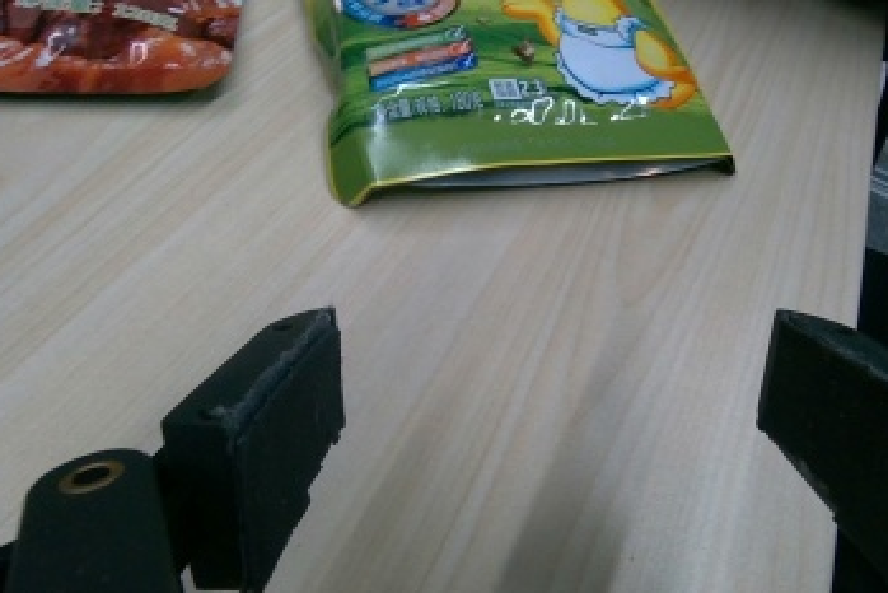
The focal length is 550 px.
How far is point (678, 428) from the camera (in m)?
0.141
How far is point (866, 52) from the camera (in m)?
0.258
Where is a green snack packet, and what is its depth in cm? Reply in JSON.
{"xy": [512, 92], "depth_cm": 17.5}
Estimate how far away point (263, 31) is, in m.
0.198
